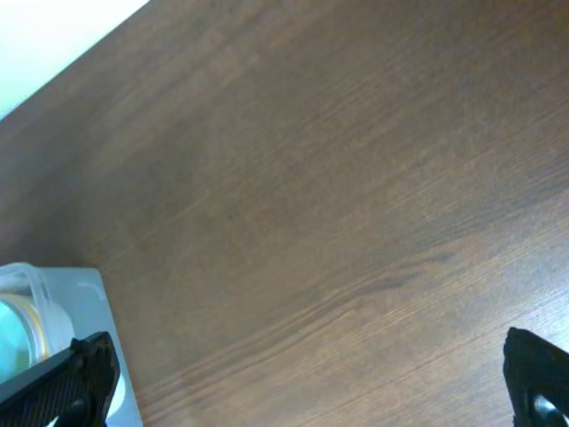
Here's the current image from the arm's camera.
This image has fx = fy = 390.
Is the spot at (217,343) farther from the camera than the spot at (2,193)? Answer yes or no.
no
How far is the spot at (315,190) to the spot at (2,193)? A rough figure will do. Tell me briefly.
About 40 centimetres apart.
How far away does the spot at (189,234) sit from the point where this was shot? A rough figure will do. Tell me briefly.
Somewhere near 42 centimetres.
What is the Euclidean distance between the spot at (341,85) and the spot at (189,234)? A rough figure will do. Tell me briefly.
About 22 centimetres.
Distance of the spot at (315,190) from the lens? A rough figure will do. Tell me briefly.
About 39 centimetres.
